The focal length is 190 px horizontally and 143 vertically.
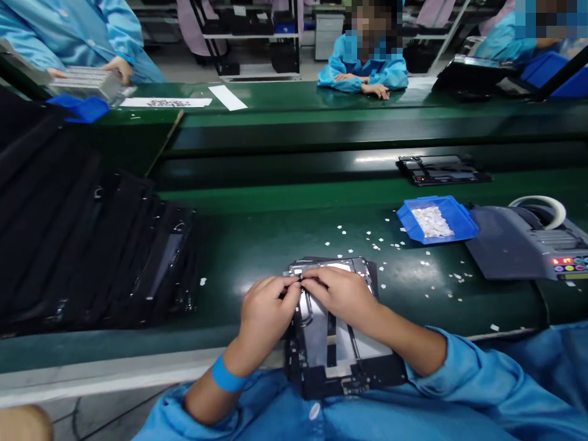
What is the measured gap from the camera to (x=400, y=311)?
0.353m

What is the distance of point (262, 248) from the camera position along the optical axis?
0.446 metres

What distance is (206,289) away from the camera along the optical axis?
406 mm

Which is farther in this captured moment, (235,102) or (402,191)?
(235,102)

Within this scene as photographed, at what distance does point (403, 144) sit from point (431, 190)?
62.1 centimetres

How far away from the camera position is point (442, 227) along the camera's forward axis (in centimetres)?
44.0

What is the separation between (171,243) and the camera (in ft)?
1.136

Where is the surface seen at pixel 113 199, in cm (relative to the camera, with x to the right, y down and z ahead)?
(-23.3, -3.6, 27.9)

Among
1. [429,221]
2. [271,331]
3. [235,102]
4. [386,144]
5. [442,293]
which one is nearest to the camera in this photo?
[271,331]

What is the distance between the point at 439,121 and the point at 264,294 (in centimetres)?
129.8

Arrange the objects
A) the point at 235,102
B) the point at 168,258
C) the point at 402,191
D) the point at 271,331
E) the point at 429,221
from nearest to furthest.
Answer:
the point at 271,331
the point at 168,258
the point at 429,221
the point at 402,191
the point at 235,102

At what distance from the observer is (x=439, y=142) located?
1013 millimetres

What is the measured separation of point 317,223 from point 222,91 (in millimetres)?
969

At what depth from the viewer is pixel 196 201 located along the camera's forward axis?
0.475 metres

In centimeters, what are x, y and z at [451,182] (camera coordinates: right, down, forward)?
(47.2, -15.0, 53.7)

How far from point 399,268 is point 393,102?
3.382ft

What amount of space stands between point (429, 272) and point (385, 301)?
5.12 inches

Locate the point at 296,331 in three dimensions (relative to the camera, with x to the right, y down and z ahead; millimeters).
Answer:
(6, 242, 322)

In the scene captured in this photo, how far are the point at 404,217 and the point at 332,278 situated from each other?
296 mm

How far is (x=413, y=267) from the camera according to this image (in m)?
0.399

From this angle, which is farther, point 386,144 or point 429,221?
point 386,144

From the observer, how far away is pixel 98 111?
2.501 ft

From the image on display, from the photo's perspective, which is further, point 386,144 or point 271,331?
point 386,144
